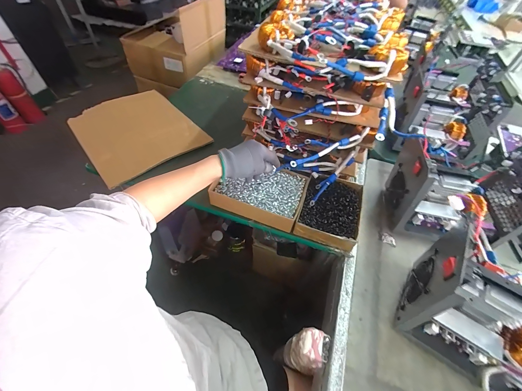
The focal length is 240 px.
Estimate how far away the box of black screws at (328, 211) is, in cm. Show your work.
Opposite edges: (343, 180), (322, 244)
True size ≈ 15.8 cm
Size in the image = √((343 − 322)² + (244 − 180)²) = 67 px
Distance = focal length × true size / size in the image = 240 × 15.8 / 67 = 56.6 cm
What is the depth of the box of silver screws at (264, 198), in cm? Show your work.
Opposite edges: (210, 186), (298, 215)
True size ≈ 22.6 cm
Size in the image = √((298 − 210)² + (215 − 186)²) = 93 px
Distance = focal length × true size / size in the image = 240 × 22.6 / 93 = 58.3 cm
